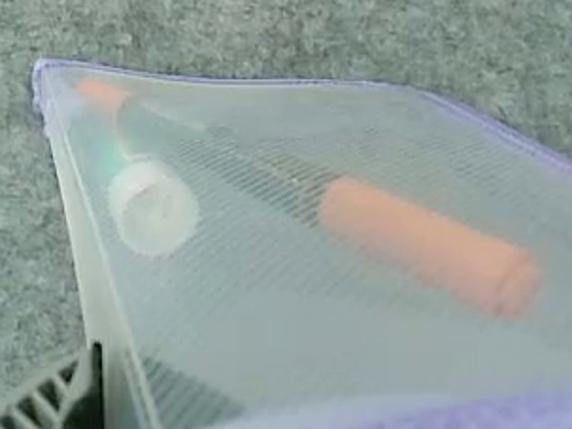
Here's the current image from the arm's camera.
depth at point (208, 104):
28 cm.
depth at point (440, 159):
28 cm.
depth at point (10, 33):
27 cm.
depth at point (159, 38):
28 cm.
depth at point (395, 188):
25 cm.
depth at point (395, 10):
31 cm.
